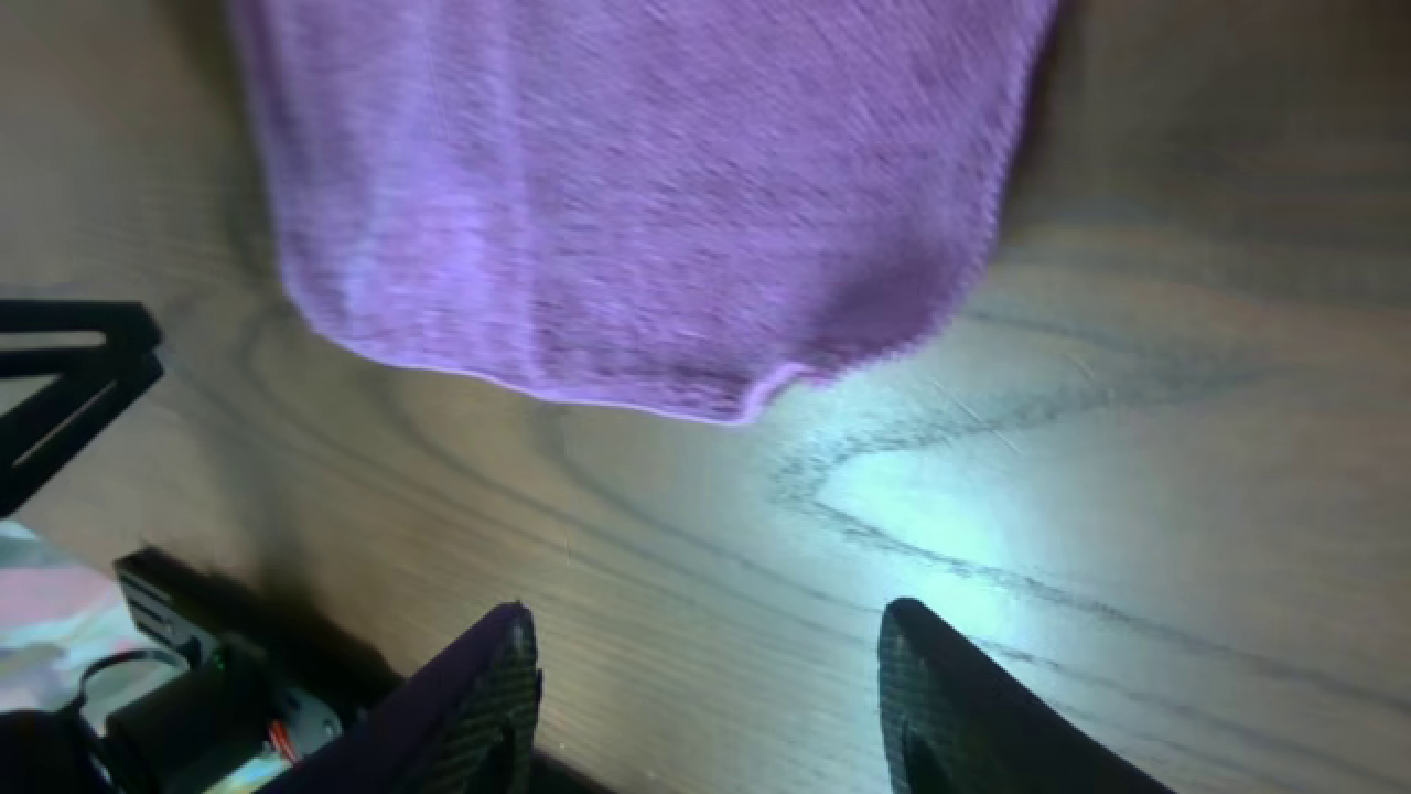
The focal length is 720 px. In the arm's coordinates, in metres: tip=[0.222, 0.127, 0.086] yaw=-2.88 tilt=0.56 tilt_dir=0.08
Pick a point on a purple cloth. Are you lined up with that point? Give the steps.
Purple cloth: at (640, 201)
Spot straight below the gripper: (913, 424)
Offset right in the image ≈ -0.080 m
Offset up in the image ≈ 0.049 m
Image right, in the arm's axes = (cos(yaw), sin(yaw)) = (cos(-2.88), sin(-2.88)) = (-0.966, -0.259)
Image up, in the arm's axes = (-sin(yaw), cos(yaw)) = (0.259, -0.966)
Move = offset right · image right + offset up · image up = -0.080 · (-0.966, -0.259) + 0.049 · (0.259, -0.966) = (0.090, -0.027) m
Goal = tip + move = (0.222, 0.127) + (0.090, -0.027) = (0.312, 0.100) m
Distance to move = √(0.090² + (-0.027)²) = 0.094 m
Lined up (within 0.02 m)? 0.094 ≥ 0.02, so no
